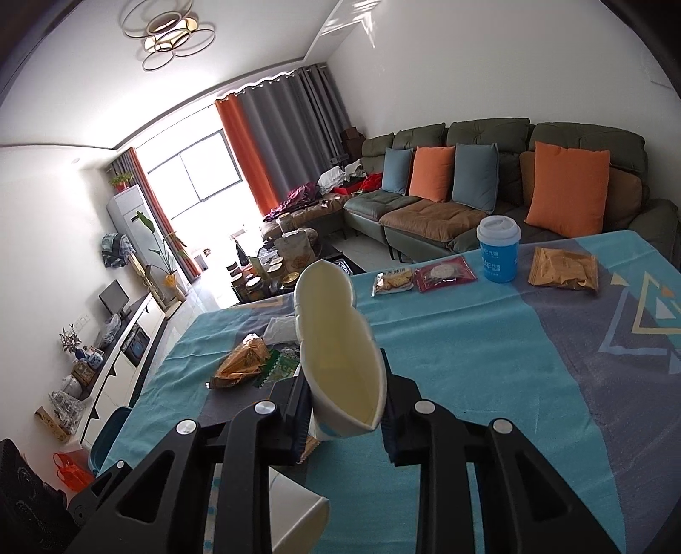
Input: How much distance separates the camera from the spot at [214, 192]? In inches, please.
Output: 144.5 inches
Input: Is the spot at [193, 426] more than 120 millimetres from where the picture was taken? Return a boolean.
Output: False
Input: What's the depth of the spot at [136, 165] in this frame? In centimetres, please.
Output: 249.5 centimetres
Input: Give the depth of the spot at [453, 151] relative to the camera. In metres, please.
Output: 1.396 metres
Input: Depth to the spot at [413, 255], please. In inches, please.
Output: 61.0 inches
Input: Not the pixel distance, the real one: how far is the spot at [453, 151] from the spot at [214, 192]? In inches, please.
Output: 145.8 inches
